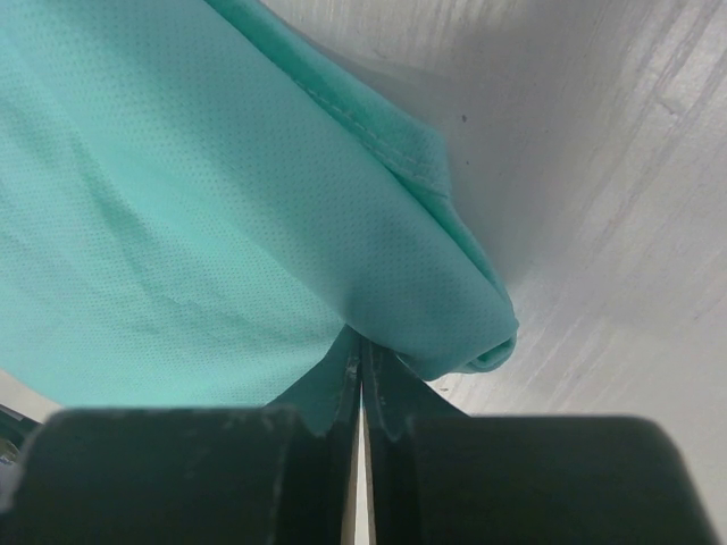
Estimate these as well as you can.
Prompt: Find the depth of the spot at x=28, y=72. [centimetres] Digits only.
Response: 11.3

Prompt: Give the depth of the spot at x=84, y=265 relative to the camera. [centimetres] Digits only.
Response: 14.1

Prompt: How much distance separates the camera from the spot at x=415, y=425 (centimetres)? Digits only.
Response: 3.3

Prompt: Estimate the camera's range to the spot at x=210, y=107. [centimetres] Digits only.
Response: 9.3

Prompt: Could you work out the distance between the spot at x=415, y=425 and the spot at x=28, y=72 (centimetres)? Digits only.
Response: 13.7

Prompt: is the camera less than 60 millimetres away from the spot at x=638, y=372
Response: No.

